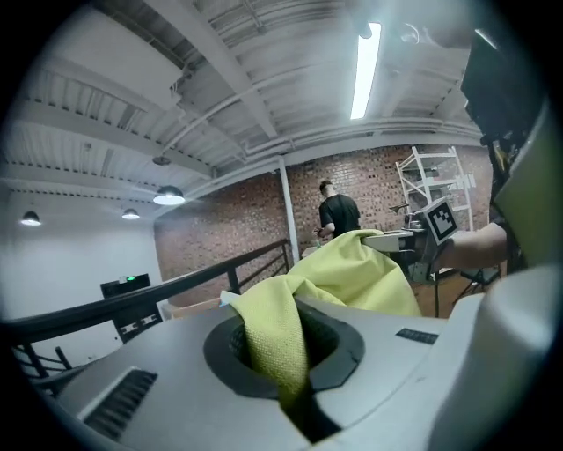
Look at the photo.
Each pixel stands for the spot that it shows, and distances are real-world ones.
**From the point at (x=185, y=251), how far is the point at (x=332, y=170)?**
Roughly 4.468 m in a straight line.

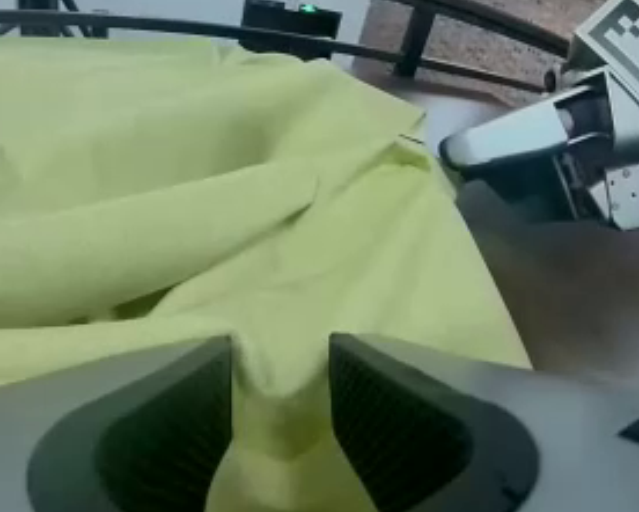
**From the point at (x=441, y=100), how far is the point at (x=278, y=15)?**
Roughly 5.648 m in a straight line.

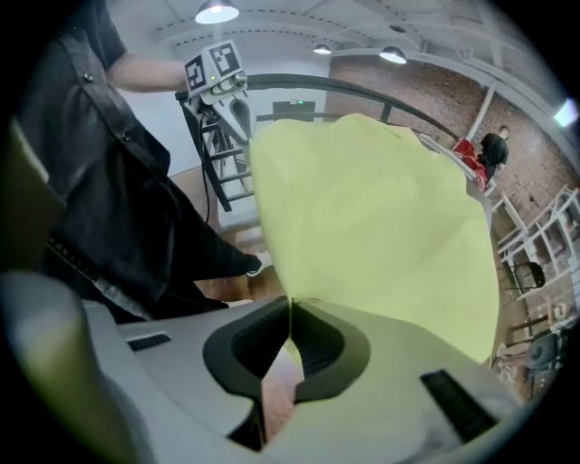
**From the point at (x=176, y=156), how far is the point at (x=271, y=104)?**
Roughly 4.432 m in a straight line.

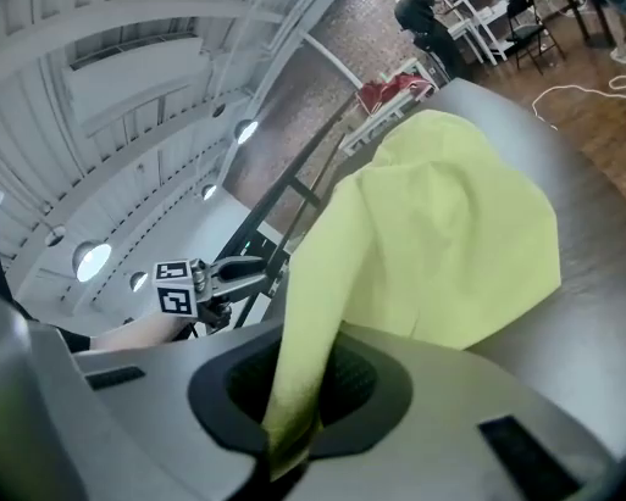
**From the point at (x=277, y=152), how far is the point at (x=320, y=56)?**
Roughly 2.554 m in a straight line.

